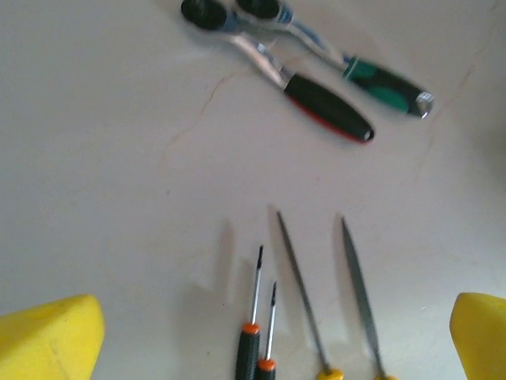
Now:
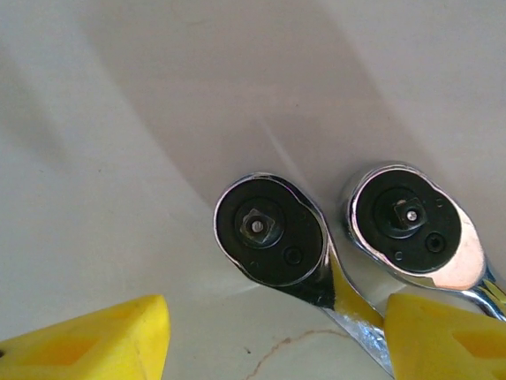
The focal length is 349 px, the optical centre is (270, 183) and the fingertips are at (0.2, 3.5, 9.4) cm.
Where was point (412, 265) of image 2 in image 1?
[263, 16]
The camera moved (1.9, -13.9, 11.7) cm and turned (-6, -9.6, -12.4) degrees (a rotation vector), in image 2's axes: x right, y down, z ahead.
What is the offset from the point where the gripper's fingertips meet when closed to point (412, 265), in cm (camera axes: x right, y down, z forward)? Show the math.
Match in image 1: (263, 16)
Lens distortion: small
Without the rotation = (263, 16) rotated by (6, 9.6, 12.4) degrees = (366, -26)
Shift in y = -26 − 265 = -291 px
Pixels from centre = -26 − 183 = -209 px
Depth = (focal length × move down − pixels from centre × move ahead) / shift = (349 × (-13.9) − (-209) × 11.7) / (-291) = (-4851.1 − (-2445.3)) / (-291) = -2405.8 / (-291) = 8.3 cm
Right of the camera = (x − centre x) × depth / focal length = (412 − 270) × 8.3 / 349 = 3.4 cm
Down from the camera = (y − centre y) × depth / focal length = (265 − 183) × 8.3 / 349 = 2.0 cm
From the fingertips = (right, down, depth) − fingertips = (3.4, 2.0, 8.3) − (0.2, 3.5, 9.4) = (3.2, -1.5, -1.1) cm
Between the fingers? maybe
